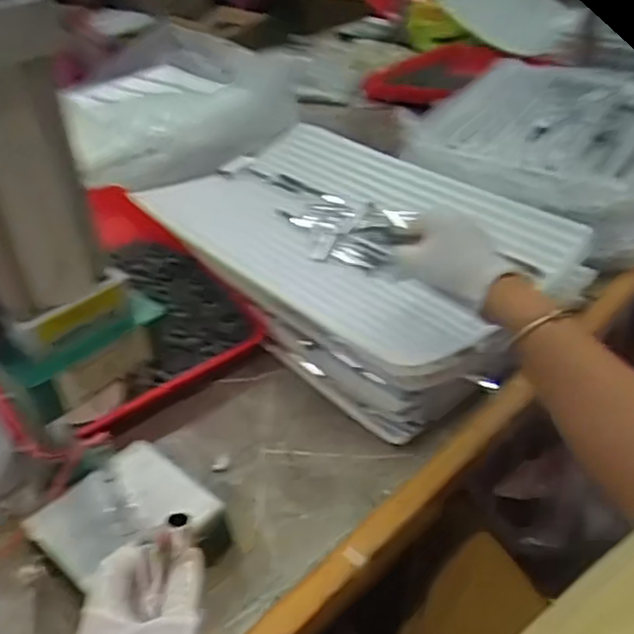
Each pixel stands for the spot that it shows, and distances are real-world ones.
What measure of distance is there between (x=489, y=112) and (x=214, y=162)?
465 millimetres

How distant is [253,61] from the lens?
57.74 inches

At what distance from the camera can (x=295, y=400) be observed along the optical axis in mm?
734

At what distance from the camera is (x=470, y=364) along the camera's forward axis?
0.672m

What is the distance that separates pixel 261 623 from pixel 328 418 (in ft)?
0.808

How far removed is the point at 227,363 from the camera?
0.762 m

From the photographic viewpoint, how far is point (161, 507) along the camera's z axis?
0.579m

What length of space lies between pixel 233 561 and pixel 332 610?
9.8 cm

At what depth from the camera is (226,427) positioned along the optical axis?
2.296 ft

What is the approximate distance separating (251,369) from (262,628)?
12.63 inches

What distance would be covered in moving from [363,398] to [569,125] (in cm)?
59.6

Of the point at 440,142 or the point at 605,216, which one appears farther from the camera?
the point at 440,142

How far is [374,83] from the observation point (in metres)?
1.533

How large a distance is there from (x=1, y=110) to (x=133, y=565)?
0.896ft

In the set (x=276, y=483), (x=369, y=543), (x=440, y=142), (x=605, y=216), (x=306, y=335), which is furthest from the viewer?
(x=440, y=142)

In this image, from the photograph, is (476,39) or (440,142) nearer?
(440,142)

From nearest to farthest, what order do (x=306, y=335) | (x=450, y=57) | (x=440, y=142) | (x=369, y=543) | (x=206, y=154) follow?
1. (x=369, y=543)
2. (x=306, y=335)
3. (x=440, y=142)
4. (x=206, y=154)
5. (x=450, y=57)

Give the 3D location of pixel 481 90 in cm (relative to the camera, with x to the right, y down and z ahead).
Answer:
(27.9, -38.2, 112.7)

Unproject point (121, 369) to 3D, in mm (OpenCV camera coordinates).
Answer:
(-126, 34, 433)

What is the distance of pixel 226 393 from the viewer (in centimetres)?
76.2

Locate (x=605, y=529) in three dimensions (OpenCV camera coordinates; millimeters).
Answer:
(446, 328, 1032)

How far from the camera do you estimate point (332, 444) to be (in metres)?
0.690

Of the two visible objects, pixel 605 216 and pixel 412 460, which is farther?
pixel 605 216
